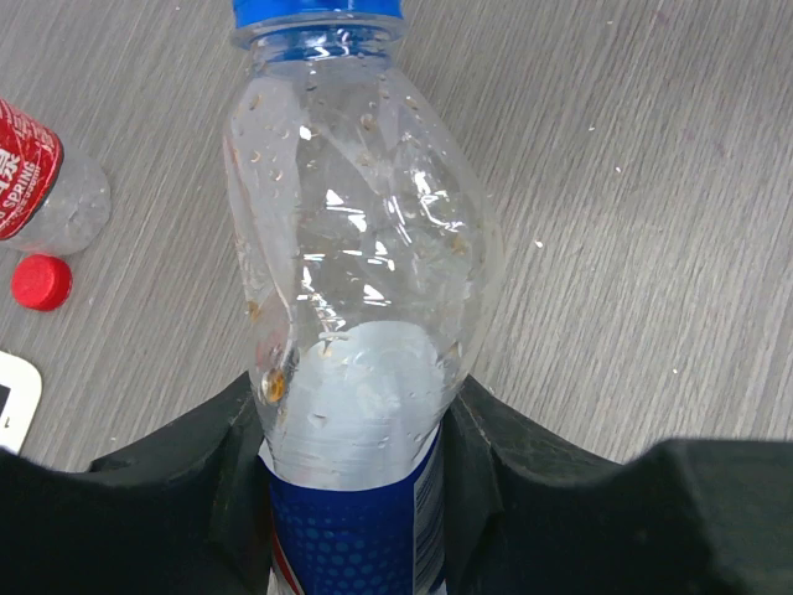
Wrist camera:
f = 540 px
the red cap near (40, 284) breadth:
34 mm
